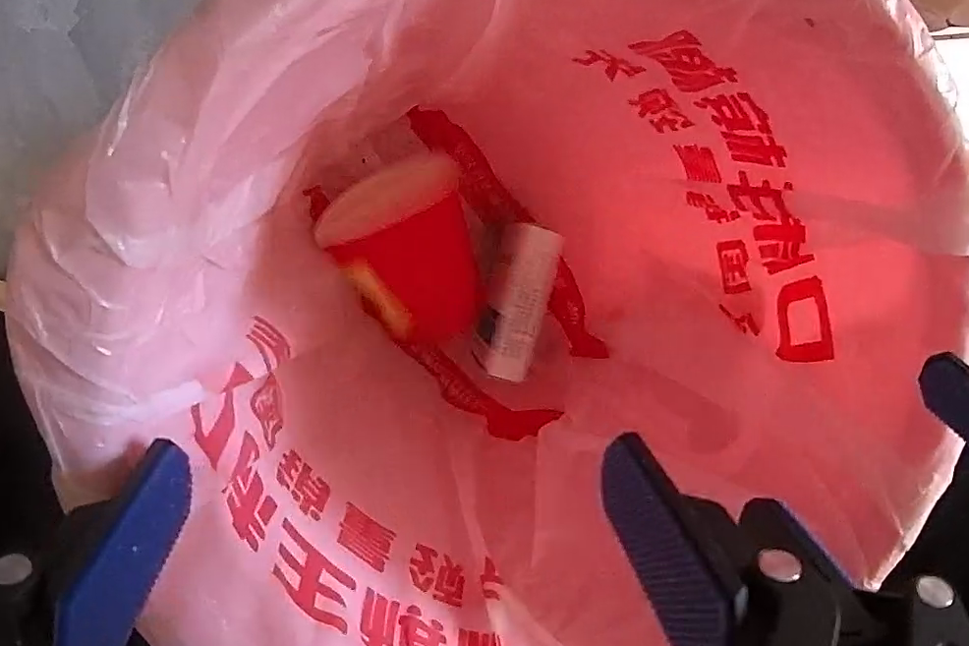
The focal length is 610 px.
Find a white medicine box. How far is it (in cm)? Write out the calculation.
Pixel: (520, 321)
Endpoints: (495, 377), (537, 226)
Size in pixels = sqrt((537 - 495)^2 + (377 - 226)^2) = 157 px
True size: about 8.5 cm
Distance = focal length * true size / size in pixels = 610 * 8.5 / 157 = 33.0 cm
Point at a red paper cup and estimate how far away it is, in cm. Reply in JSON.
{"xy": [412, 271], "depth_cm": 31.4}
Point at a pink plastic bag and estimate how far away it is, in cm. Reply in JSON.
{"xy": [775, 129], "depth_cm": 17.9}
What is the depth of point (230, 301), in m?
0.171
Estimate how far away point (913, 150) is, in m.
0.124
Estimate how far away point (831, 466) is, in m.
0.174
